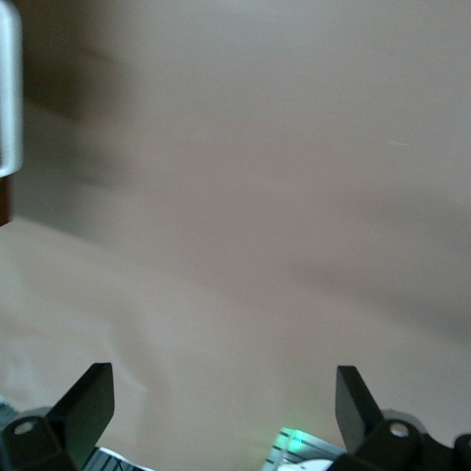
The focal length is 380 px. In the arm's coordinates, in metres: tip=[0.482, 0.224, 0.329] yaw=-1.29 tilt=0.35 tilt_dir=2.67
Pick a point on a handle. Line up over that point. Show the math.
Handle: at (5, 87)
Spot straight below the gripper: (307, 190)
Gap right in the image ≈ -0.283 m
Gap up in the image ≈ 0.120 m
Image right, in the arm's axes = (cos(yaw), sin(yaw)) = (cos(-1.29), sin(-1.29)) = (0.277, -0.961)
Image up, in the arm's axes = (-sin(yaw), cos(yaw)) = (0.961, 0.277)
Move = gap right × image right + gap up × image up = -0.283 × (0.277, -0.961) + 0.120 × (0.961, 0.277) = (0.037, 0.305) m
New position = tip + move = (0.482, 0.224) + (0.037, 0.305) = (0.519, 0.529) m
Distance to move = √(0.037² + 0.305²) = 0.307 m
Lined up to begin with (within 0.02 m)? 0.307 ≥ 0.02, so no
